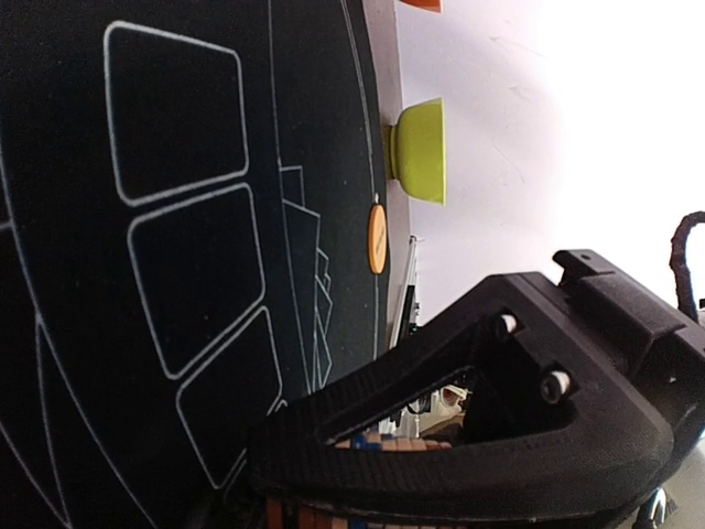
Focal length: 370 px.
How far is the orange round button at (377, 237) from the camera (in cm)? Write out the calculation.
Actual size: about 4.9 cm
Opposite edges: (377, 204), (377, 273)
Apparent size = 273 - 204 = 69 px
Distance from the camera = focal length * actual size / apparent size = 370 * 4.9 / 69 = 26.3 cm
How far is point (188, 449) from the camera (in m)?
0.069
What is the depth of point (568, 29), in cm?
37.7
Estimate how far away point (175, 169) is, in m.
0.065
